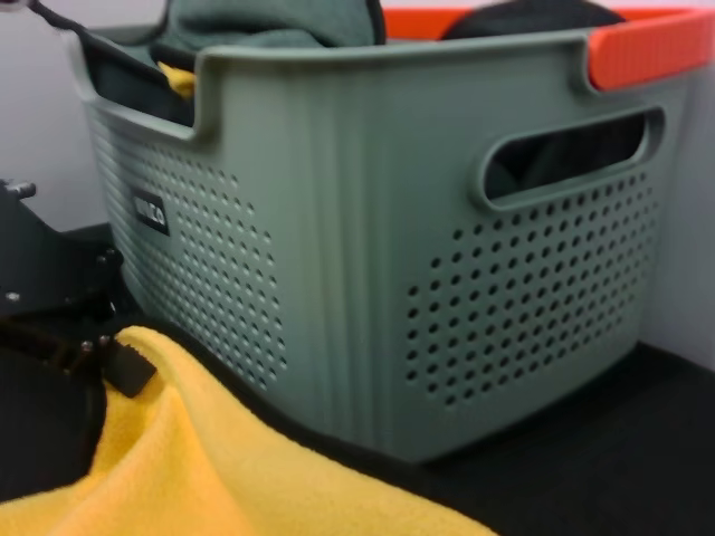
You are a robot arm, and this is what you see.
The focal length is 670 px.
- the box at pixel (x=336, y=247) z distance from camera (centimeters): 26
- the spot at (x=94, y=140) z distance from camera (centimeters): 47
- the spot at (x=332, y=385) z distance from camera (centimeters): 30
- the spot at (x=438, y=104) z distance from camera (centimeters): 24
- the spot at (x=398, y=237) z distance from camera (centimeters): 26
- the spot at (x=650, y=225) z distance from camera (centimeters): 38
